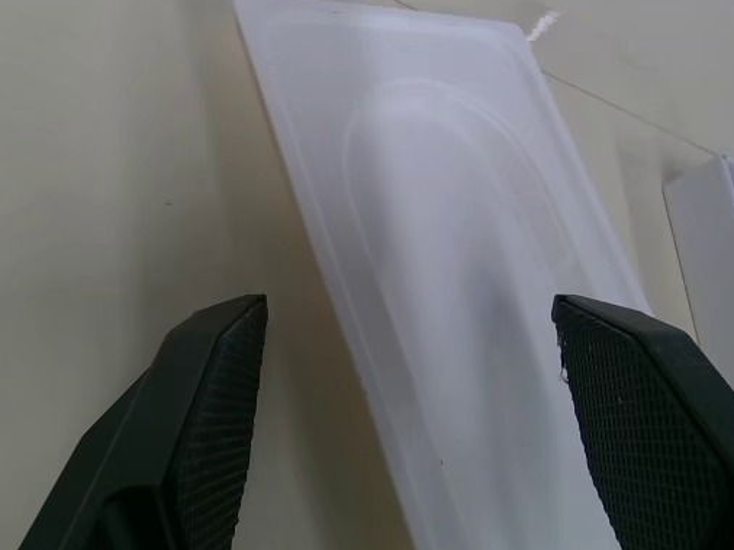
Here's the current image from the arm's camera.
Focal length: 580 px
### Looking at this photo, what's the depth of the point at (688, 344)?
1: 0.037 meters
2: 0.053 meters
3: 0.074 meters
3

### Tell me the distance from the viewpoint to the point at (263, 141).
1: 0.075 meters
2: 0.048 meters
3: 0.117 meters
3

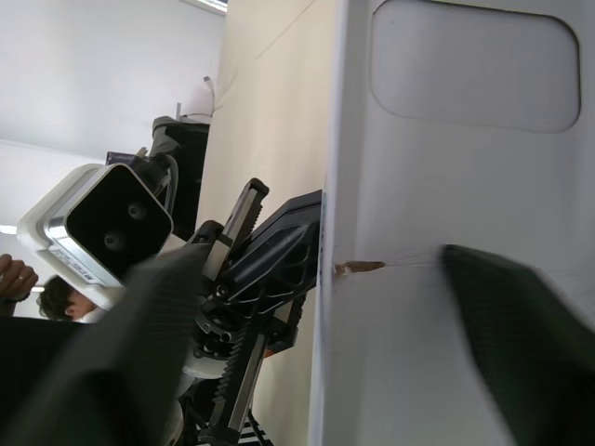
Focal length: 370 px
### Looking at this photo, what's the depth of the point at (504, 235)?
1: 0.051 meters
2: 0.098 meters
2

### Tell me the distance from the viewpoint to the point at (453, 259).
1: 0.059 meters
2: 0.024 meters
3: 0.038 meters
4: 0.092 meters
4

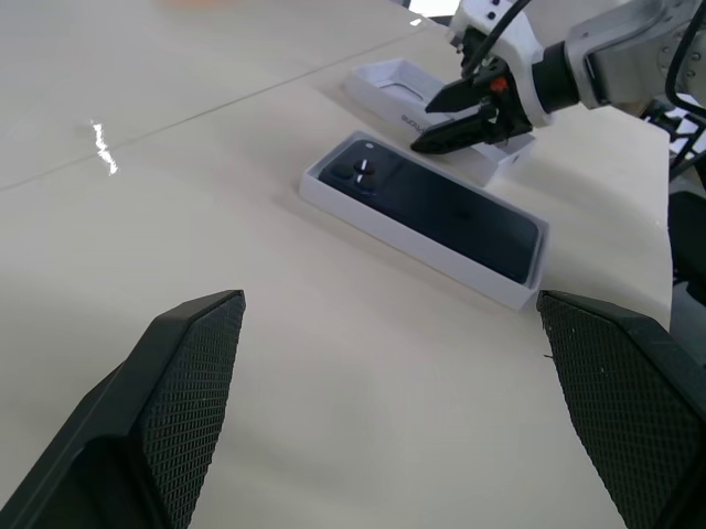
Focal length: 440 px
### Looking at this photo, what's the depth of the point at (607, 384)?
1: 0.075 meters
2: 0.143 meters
1

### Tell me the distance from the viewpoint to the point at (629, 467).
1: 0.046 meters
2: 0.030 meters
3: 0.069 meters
3

